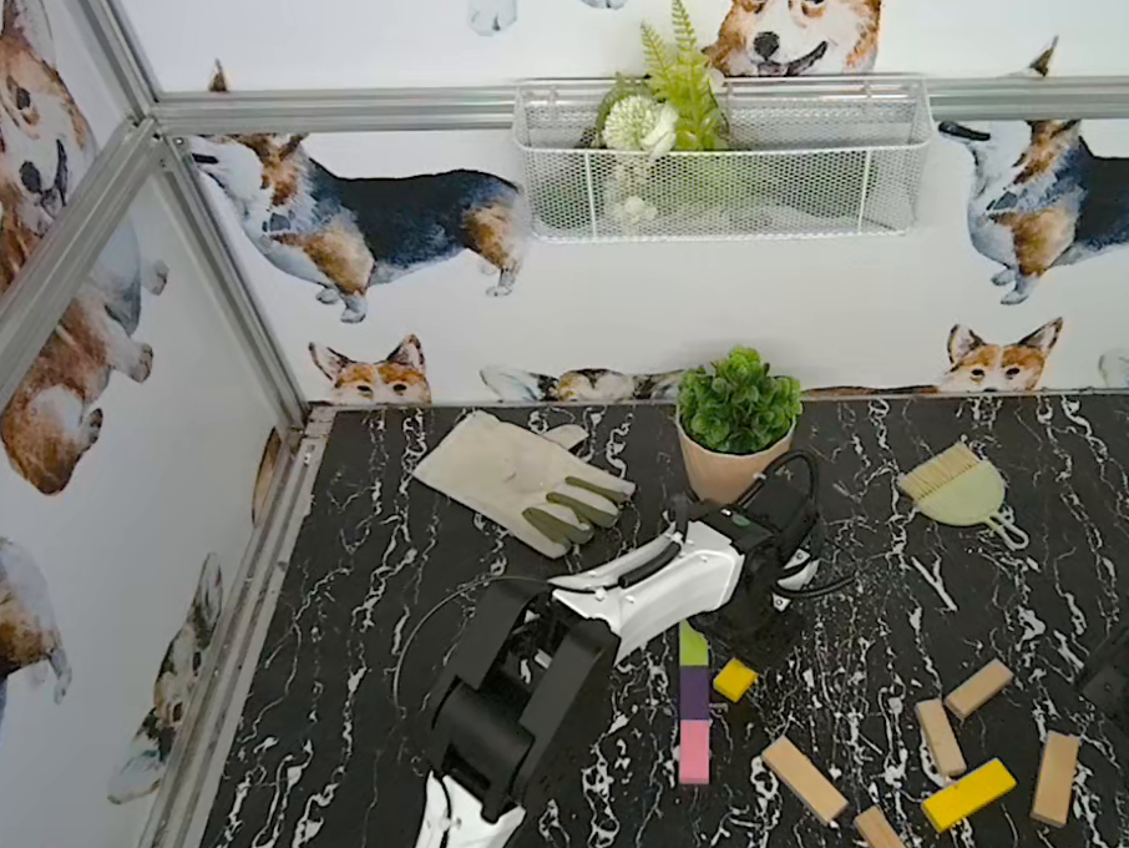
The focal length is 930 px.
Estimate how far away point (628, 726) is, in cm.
94.8
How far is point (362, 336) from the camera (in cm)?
118.3
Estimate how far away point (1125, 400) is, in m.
1.255
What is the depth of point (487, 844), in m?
0.592
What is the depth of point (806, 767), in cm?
91.0
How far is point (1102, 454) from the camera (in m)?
1.186
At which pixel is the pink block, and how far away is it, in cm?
(694, 737), 93.3 cm
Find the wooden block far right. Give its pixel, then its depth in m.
(1056, 778), 0.903 m
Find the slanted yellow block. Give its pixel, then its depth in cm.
(987, 783), 89.6 cm
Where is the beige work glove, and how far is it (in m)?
(526, 481), 1.155 m
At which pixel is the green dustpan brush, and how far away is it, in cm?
(963, 488), 114.5 cm
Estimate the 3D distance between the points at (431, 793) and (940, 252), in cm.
83.7
